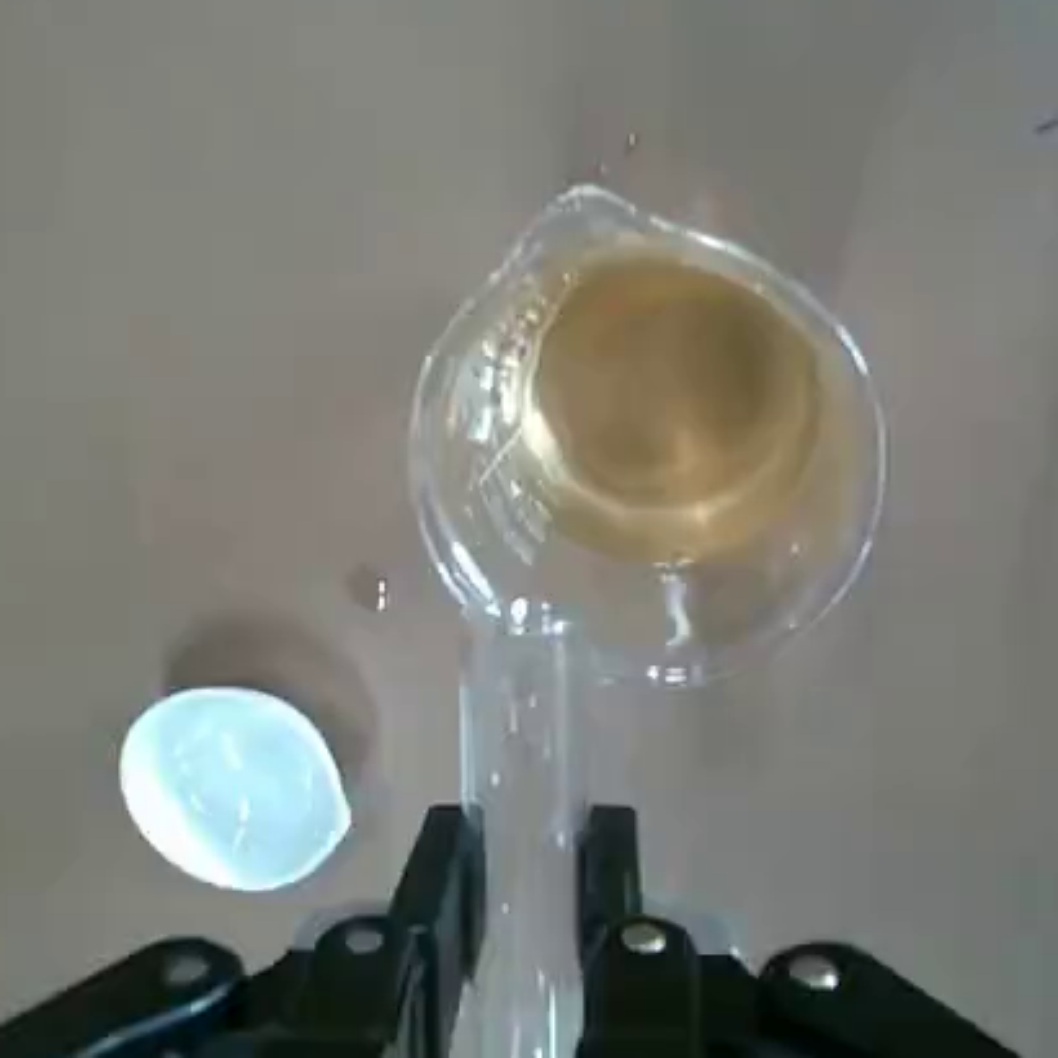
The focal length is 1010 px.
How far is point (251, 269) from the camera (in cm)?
25.5
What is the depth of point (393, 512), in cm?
27.5
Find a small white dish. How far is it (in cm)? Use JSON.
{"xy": [230, 785], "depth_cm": 29.1}
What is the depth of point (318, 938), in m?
0.109
